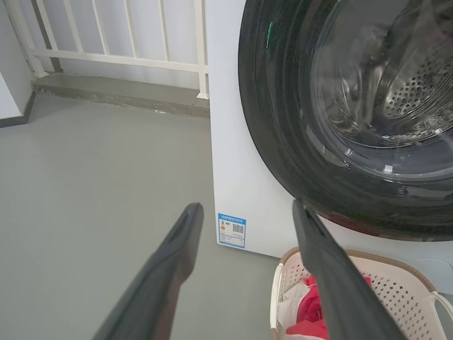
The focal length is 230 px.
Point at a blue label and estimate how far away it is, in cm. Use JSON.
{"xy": [232, 229], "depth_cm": 52.2}
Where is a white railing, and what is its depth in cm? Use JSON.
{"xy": [122, 59], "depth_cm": 106.3}
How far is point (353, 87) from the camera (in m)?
0.34
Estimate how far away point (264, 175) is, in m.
0.41
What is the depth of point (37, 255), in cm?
52.3
